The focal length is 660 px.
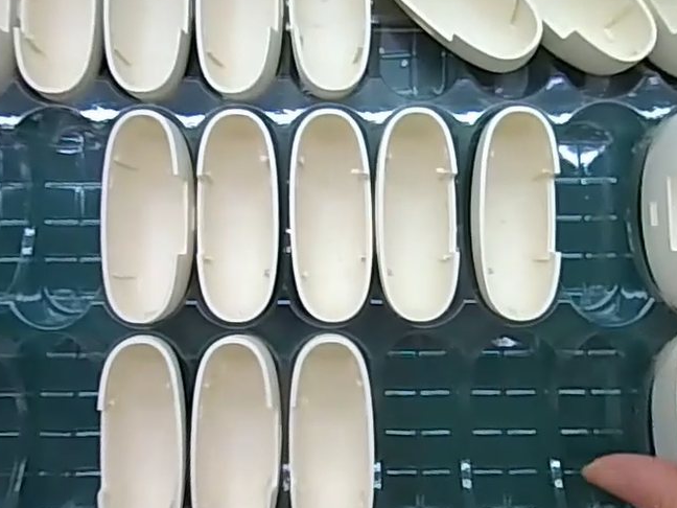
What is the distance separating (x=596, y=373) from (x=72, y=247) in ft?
0.649

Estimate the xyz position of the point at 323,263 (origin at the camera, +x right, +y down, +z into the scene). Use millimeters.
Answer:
(-5, 3, 235)

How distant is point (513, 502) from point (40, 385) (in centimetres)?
17.4

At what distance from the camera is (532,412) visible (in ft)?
0.801

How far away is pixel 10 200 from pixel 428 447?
0.178 metres

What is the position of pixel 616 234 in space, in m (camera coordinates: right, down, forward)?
(0.102, -0.008, 0.244)

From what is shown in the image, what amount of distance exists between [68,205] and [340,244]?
103 millimetres

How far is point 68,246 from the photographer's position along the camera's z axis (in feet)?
0.808

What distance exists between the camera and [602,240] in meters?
0.245

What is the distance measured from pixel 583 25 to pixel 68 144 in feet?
0.632

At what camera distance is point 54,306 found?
0.240 metres

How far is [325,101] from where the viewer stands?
220mm

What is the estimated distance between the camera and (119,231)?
0.732ft

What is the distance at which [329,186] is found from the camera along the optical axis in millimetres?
237

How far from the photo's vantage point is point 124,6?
0.232 meters

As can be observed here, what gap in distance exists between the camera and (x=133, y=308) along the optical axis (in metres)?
0.223

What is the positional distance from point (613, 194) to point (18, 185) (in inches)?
8.68

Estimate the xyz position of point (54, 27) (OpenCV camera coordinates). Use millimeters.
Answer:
(-104, -83, 237)
